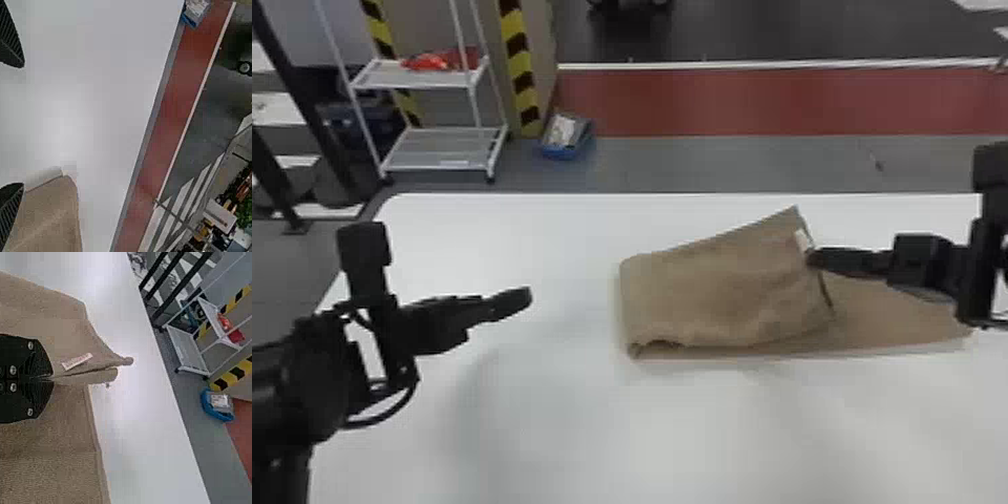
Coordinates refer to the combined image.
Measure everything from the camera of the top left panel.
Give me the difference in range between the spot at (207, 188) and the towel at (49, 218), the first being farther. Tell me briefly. Around 5.75 meters deeper.
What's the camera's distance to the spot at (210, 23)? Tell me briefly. About 2.30 meters from the camera.
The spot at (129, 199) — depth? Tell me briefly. Maybe 2.83 meters.
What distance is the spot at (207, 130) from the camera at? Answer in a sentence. It's 3.86 meters away.
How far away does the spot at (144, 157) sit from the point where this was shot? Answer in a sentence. The depth is 2.59 meters.
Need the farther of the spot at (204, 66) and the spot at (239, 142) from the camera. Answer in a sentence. The more distant is the spot at (239, 142).
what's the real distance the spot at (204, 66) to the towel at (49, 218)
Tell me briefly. 2.64 meters or so.
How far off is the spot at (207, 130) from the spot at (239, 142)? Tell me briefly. Around 3.10 meters.
